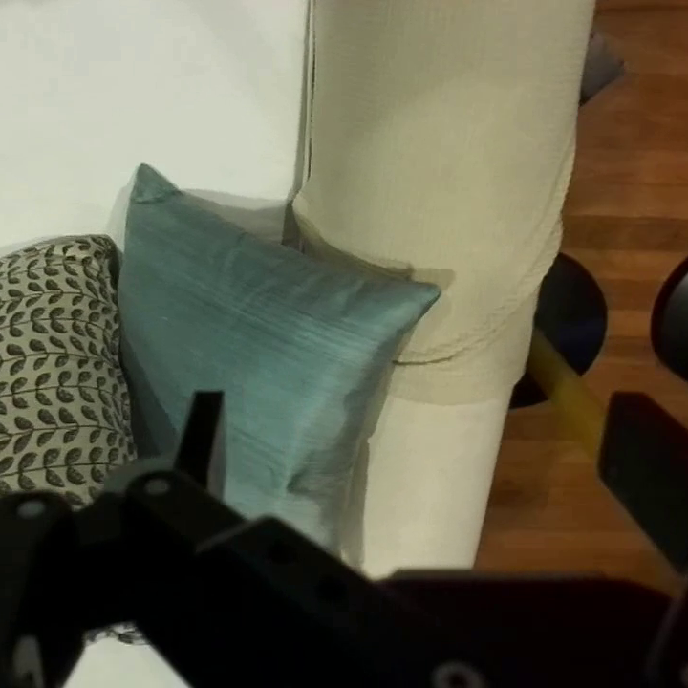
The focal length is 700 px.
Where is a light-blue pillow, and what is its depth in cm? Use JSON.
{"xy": [274, 328], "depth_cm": 66.9}
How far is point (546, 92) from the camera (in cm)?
62.5
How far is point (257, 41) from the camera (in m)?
0.743
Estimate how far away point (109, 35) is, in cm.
73.4
